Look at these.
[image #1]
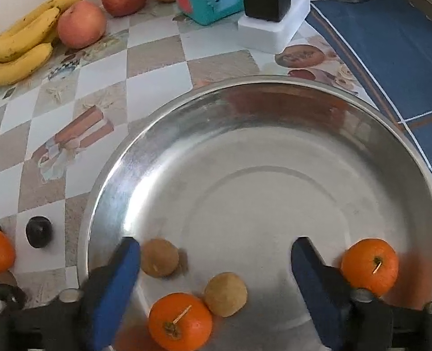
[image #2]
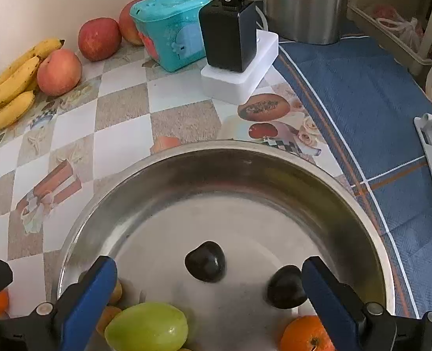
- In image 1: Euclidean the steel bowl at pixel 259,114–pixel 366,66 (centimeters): 13.7
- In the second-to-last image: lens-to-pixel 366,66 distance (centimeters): 23.0
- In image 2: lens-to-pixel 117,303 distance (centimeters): 15.4
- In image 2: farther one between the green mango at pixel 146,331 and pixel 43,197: pixel 43,197
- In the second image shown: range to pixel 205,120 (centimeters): 22.8
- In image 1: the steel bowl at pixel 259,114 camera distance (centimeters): 20.5
